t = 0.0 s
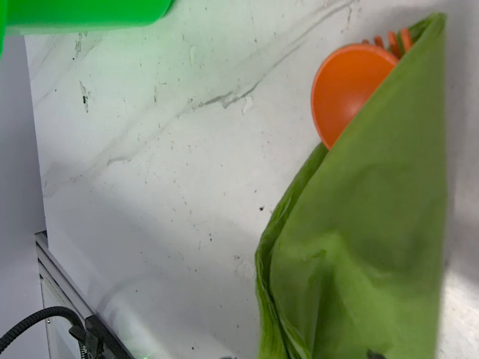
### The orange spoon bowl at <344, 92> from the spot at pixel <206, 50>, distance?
104 mm

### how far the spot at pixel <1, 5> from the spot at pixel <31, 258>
554 mm

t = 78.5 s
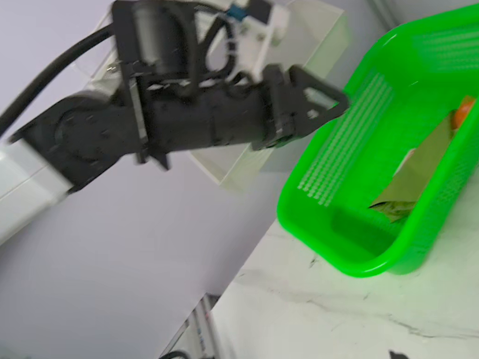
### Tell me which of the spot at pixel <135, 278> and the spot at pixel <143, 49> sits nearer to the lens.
The spot at pixel <143, 49>

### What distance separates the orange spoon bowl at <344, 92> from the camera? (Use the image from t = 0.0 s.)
115 mm

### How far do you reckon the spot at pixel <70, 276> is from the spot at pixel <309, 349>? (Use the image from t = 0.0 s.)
435 mm

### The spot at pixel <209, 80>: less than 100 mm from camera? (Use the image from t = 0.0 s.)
No

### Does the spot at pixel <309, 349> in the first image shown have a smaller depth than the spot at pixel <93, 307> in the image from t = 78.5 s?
Yes

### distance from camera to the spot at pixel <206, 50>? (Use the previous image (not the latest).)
193 mm

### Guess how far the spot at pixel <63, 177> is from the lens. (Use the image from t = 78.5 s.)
285 mm

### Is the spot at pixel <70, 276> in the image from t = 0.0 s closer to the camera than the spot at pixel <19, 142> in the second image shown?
No

